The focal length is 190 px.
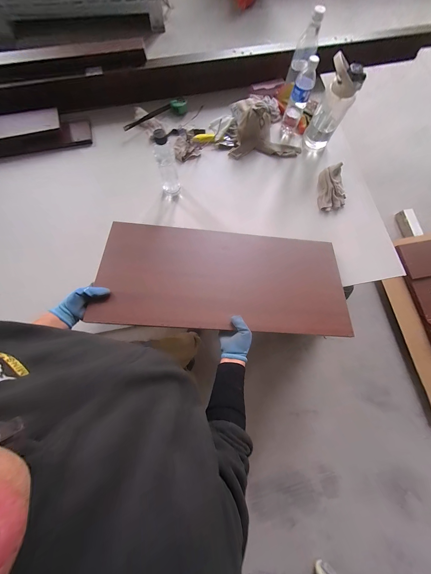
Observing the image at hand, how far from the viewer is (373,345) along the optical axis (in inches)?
56.70

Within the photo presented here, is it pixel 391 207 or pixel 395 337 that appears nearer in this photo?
pixel 395 337

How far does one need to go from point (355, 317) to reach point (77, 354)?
1768mm

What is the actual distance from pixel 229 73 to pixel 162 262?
3.312ft

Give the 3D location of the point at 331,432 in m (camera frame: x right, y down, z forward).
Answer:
(0.741, 0.934, 1.279)

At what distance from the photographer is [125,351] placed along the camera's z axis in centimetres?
31.4

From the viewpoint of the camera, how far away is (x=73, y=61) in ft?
2.281

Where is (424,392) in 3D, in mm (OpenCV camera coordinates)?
(1459, 733, 1396)

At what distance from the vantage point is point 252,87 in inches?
34.14

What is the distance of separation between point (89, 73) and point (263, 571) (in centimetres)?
251.6

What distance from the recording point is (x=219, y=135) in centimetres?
79.5

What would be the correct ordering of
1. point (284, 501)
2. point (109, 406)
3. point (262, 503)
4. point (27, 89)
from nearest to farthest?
point (109, 406)
point (27, 89)
point (262, 503)
point (284, 501)

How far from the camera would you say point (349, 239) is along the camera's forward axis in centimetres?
73.8

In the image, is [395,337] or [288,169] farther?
[395,337]

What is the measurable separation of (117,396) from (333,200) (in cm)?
91.9

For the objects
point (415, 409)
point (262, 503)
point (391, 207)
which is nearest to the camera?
point (262, 503)

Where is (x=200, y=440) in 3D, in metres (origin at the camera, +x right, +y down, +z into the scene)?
(-0.021, 0.206, 0.265)

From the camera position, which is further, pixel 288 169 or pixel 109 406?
pixel 288 169

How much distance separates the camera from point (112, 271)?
547 mm

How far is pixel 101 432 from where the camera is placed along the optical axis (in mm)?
194

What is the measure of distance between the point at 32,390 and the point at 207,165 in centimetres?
85.7

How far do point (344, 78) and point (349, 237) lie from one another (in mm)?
526

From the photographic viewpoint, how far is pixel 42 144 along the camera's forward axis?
2.450 feet
